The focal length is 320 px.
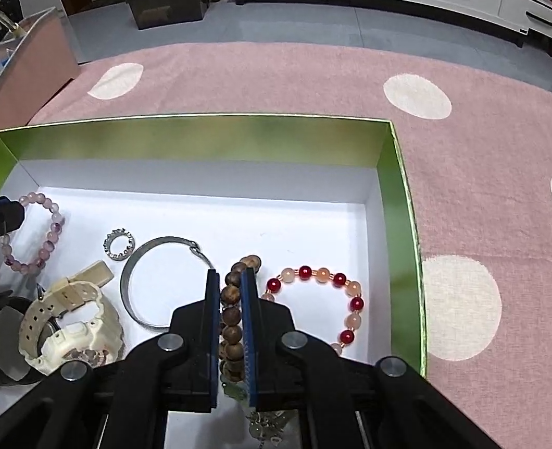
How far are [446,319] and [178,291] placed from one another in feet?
0.538

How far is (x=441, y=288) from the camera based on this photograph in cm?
18.1

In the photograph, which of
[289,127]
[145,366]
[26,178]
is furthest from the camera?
[26,178]

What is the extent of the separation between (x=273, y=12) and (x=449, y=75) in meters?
1.373

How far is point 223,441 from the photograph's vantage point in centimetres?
13.9

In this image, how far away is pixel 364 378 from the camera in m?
0.070

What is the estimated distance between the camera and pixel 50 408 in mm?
46

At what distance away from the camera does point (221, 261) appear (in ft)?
0.635

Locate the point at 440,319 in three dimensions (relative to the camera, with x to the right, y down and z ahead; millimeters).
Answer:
(101, 59, 171)

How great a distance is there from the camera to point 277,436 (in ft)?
0.452

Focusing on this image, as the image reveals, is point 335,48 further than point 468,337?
Yes

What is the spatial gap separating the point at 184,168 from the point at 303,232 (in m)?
0.085

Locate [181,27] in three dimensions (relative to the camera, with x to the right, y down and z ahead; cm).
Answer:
(-44.0, -95.9, 130.6)

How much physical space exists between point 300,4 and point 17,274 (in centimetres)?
171.9

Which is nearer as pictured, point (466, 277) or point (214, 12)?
point (466, 277)

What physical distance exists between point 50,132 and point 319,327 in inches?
8.26

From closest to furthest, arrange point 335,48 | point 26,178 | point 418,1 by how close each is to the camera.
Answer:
point 26,178 → point 335,48 → point 418,1

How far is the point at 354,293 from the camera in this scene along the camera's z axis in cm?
17.6

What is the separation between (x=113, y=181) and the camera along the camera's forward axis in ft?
0.690

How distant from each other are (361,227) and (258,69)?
0.652 ft

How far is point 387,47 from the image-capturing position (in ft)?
3.791

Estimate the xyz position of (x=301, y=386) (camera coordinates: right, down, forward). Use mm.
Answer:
(7, 37, 68)
